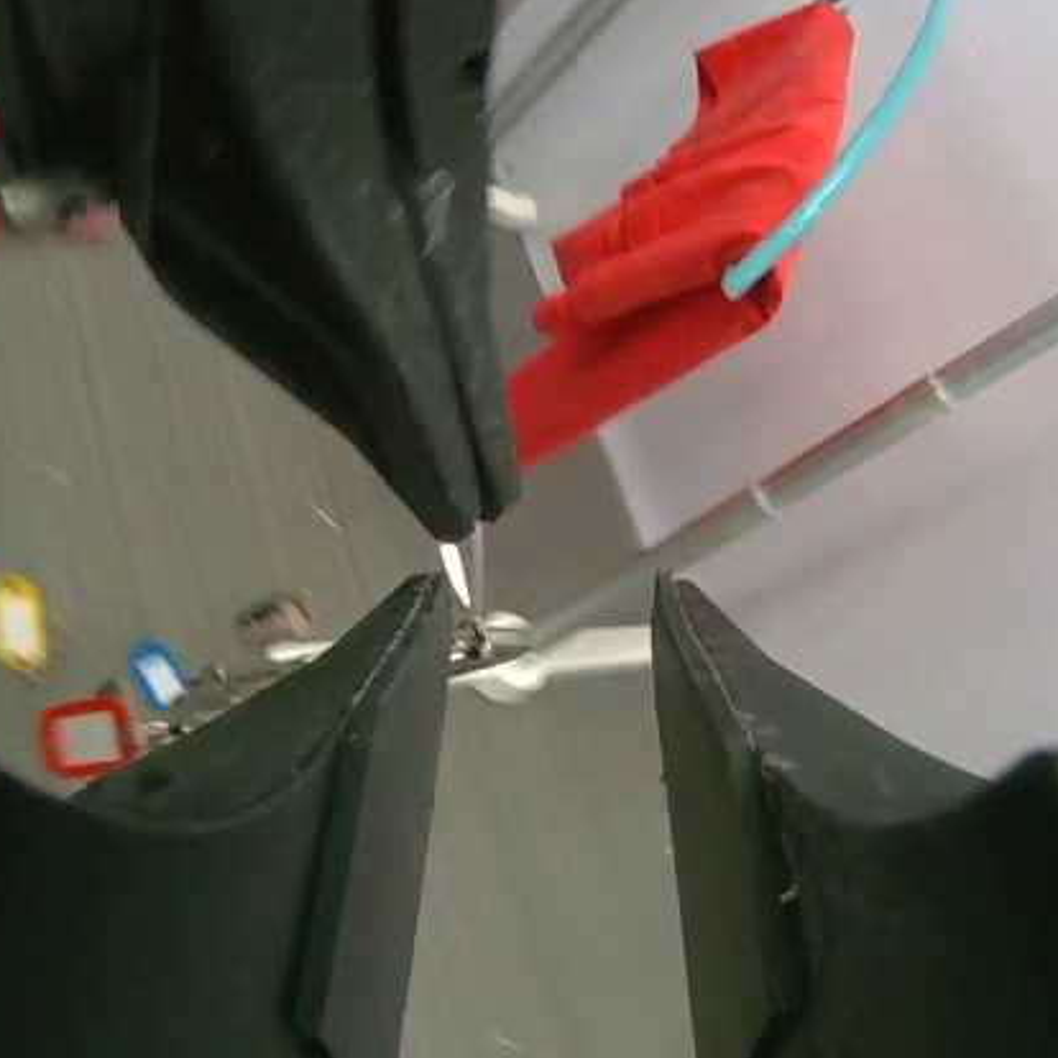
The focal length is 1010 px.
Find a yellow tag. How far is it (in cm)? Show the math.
Pixel: (19, 629)
Endpoints: (17, 576), (17, 670)
Size in the image = 670 - 576 = 94 px
Physical size ≈ 5.0 cm
Distance from the camera = focal length · physical size / size in the image = 1010 · 5.0 / 94 = 53.7 cm
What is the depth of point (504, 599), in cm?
75.7
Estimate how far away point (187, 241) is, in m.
0.171
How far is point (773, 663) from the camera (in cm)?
10.7
